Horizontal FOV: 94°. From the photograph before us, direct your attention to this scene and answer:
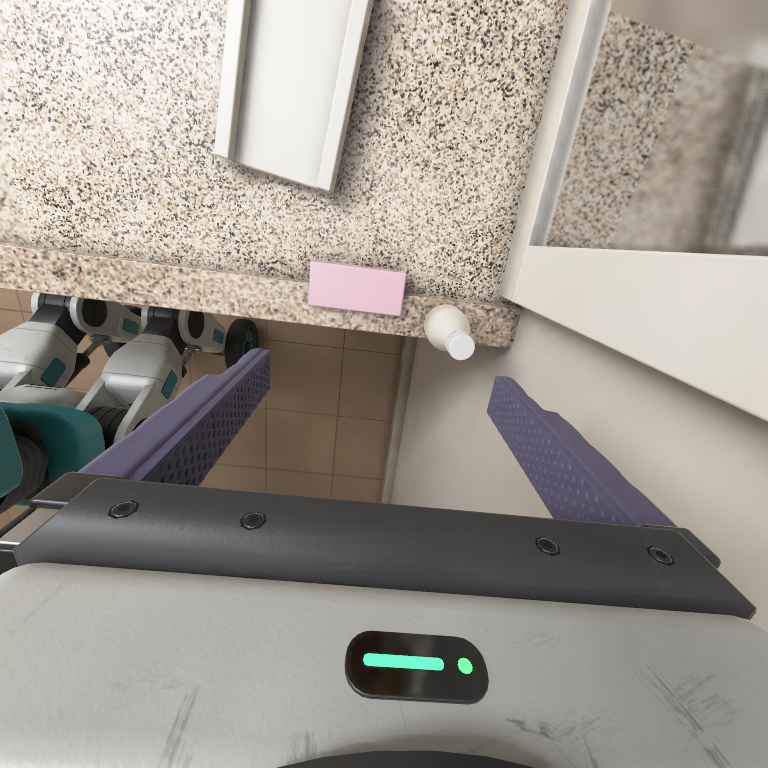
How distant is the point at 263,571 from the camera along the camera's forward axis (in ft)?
0.195

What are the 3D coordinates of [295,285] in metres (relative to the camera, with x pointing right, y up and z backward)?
(-0.103, 0.115, -0.417)

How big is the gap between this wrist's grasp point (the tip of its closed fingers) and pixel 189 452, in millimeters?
114

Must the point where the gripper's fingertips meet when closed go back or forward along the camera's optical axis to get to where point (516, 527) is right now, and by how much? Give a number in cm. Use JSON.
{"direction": "back", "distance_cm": 13.2}

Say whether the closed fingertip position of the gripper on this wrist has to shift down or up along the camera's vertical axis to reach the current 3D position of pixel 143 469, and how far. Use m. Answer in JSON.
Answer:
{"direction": "down", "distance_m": 0.024}

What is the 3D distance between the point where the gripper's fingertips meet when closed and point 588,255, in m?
0.189

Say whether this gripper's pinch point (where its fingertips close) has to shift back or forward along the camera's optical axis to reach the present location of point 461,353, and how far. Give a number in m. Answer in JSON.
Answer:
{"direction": "forward", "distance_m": 0.139}

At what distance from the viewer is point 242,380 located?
159 mm

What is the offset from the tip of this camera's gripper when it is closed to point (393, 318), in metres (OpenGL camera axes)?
(0.012, 0.078, -0.225)

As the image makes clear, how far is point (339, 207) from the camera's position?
15.95 inches

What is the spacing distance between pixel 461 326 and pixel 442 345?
28 millimetres

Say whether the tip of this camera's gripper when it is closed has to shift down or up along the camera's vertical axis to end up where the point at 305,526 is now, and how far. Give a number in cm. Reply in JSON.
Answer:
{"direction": "down", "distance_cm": 2.9}

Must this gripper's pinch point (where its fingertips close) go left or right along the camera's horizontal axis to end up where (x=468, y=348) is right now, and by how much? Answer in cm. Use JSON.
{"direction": "right", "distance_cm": 8.2}

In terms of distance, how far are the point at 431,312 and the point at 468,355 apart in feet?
0.315

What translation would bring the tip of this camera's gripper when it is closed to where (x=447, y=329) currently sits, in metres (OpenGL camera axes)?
(0.067, 0.056, -0.163)

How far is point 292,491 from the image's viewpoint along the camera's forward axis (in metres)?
1.655

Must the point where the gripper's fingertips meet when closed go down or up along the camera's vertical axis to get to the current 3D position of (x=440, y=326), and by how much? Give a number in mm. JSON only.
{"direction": "up", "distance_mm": 61}

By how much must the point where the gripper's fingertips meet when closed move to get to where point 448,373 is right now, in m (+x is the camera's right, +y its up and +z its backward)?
(0.140, 0.022, -0.562)

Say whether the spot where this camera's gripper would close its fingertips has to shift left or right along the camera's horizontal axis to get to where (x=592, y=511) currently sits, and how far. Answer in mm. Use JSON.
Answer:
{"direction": "right", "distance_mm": 66}

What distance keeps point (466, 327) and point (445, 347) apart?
0.106 ft
